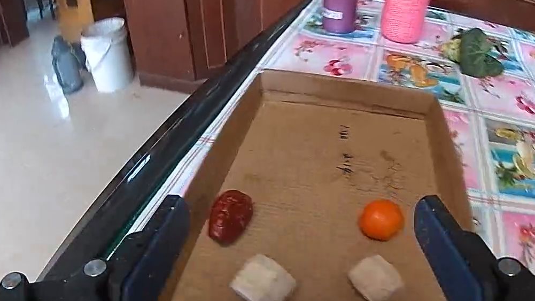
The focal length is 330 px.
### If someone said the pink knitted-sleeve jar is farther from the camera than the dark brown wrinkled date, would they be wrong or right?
right

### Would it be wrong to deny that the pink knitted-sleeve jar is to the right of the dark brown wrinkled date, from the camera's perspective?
yes

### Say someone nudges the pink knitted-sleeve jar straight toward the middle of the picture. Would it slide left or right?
left

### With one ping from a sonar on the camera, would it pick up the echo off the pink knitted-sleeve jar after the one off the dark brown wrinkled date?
yes

